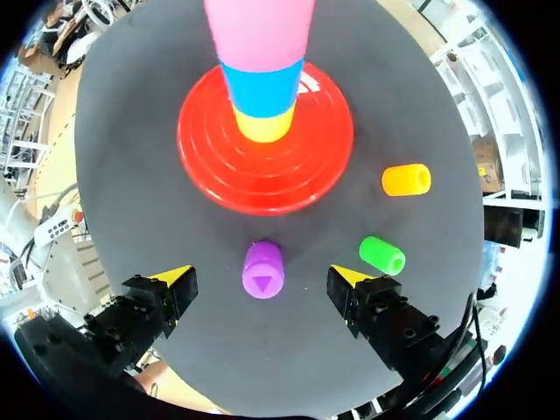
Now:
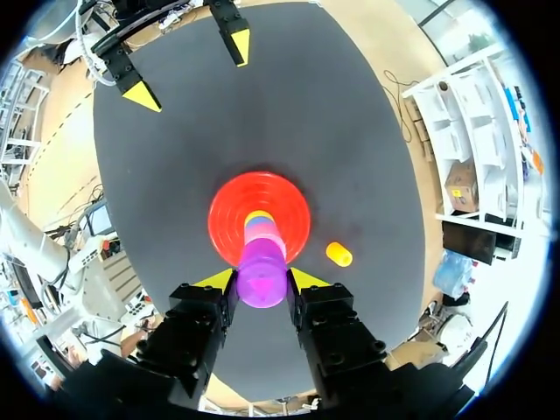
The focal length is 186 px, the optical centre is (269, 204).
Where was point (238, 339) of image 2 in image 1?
[231, 352]
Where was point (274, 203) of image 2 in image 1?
hidden
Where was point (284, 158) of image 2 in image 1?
hidden
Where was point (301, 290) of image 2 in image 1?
on the gripper
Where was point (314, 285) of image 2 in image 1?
on the gripper
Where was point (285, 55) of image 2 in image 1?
out of view
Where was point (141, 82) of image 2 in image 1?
moved
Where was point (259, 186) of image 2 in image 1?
hidden
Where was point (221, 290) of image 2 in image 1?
on the gripper
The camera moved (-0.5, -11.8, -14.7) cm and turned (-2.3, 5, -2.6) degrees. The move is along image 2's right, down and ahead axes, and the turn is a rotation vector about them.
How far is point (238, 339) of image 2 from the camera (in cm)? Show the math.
In image 1: (231, 352)
Lens distortion: too large to triangulate
Depth: about 33.6 cm
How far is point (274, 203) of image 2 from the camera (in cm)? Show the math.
In image 1: hidden, so can't triangulate
Depth: about 28.6 cm
